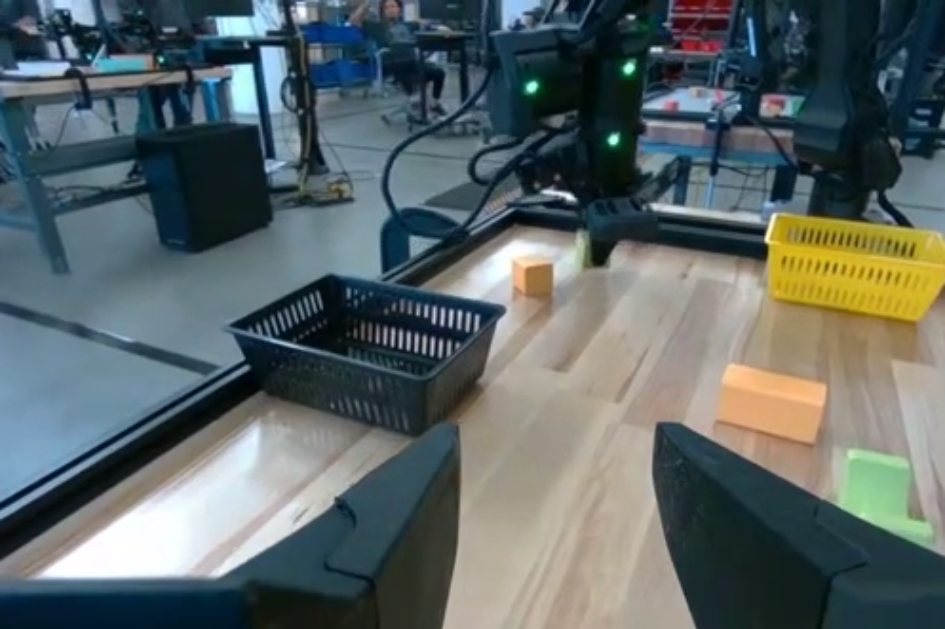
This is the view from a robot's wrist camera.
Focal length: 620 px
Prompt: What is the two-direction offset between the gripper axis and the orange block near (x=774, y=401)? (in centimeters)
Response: right by 15.2 centimeters, down by 10.6 centimeters

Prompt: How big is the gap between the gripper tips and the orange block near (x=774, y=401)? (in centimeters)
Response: 31.1 centimeters

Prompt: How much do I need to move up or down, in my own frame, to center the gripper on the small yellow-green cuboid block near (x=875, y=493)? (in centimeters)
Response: down by 12.2 centimeters

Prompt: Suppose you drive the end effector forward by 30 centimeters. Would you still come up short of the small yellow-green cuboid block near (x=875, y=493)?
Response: nope

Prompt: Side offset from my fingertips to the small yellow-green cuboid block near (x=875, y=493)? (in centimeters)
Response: right by 17.6 centimeters

